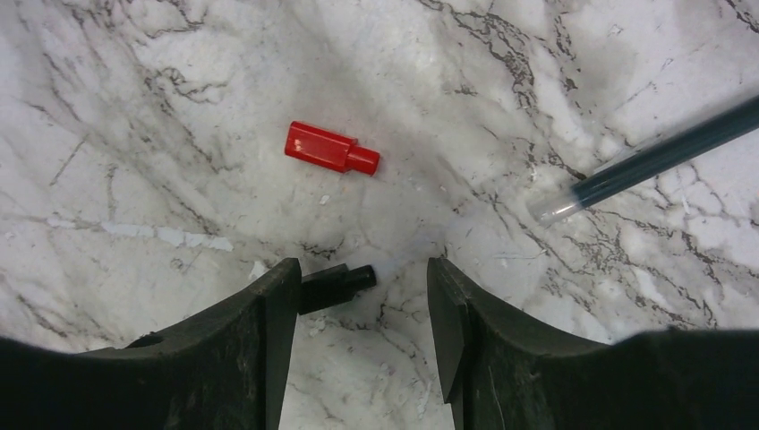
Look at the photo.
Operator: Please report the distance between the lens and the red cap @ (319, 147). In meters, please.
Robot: It's roughly 0.140 m from the lens.
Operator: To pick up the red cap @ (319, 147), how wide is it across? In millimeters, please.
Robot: About 12 mm.
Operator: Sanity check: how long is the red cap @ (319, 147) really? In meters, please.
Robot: My estimate is 0.034 m.
